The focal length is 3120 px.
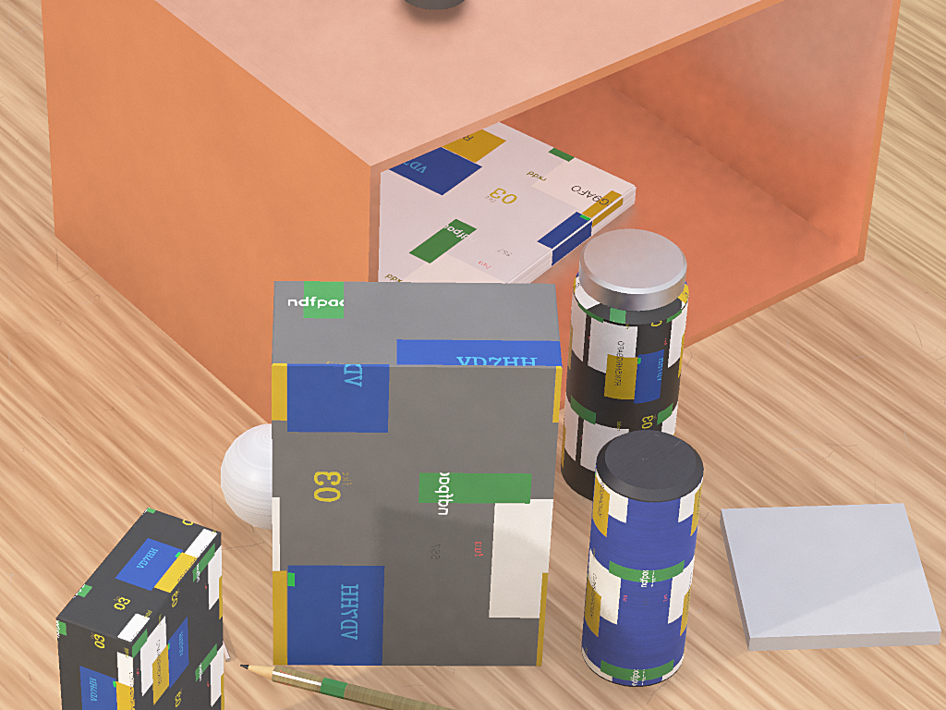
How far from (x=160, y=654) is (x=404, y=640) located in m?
0.22

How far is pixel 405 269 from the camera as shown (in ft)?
6.02

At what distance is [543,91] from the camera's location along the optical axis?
1617mm

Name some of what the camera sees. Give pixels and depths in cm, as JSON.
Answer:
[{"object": "can", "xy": [641, 557], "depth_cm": 153.7}, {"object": "box", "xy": [412, 471], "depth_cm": 152.1}]

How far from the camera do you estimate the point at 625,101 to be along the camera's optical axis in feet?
6.58

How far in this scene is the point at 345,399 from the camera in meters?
1.49

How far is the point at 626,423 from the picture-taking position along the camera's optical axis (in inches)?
65.47

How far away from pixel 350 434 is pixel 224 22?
27.3 centimetres

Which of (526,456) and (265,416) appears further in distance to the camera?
(265,416)

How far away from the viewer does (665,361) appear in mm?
1645

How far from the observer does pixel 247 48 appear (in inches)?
64.51

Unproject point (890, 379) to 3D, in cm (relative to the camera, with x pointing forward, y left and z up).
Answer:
(180.3, -24.1, -1.4)

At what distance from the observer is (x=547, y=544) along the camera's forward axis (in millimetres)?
1554

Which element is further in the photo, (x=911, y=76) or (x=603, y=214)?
(x=911, y=76)

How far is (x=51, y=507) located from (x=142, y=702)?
0.32 meters

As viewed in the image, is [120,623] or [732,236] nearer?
[120,623]

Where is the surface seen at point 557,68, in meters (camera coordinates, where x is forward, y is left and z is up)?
(1.634, -0.044, 0.150)

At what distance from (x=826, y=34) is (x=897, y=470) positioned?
0.884ft
